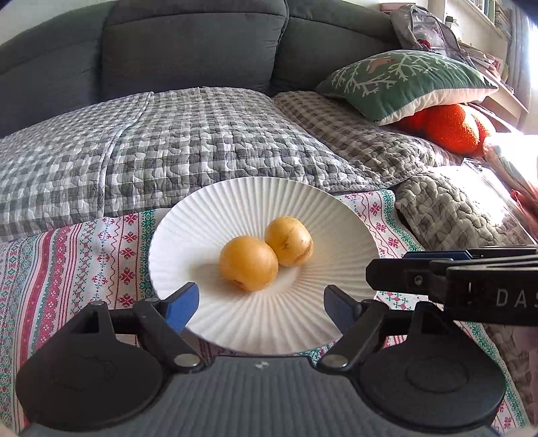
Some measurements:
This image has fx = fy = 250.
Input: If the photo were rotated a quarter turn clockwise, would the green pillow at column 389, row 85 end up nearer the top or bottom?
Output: Bottom.
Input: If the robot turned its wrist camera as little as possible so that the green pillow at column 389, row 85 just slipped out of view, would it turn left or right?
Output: Left.
